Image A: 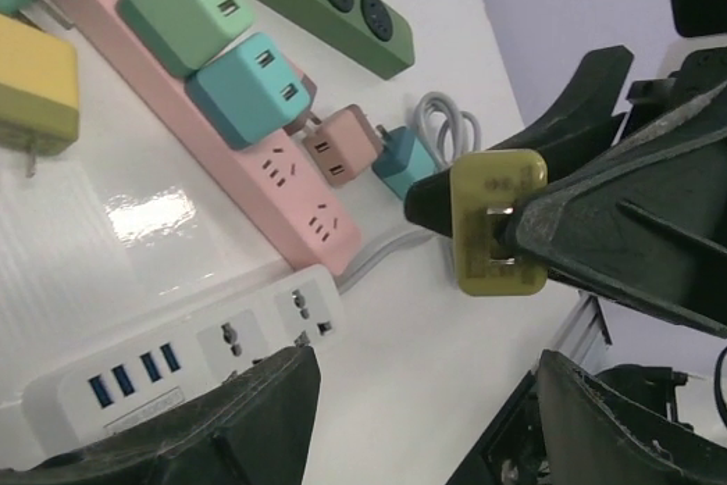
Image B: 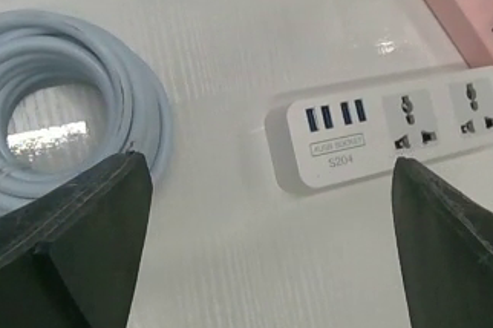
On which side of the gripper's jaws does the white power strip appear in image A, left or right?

Left

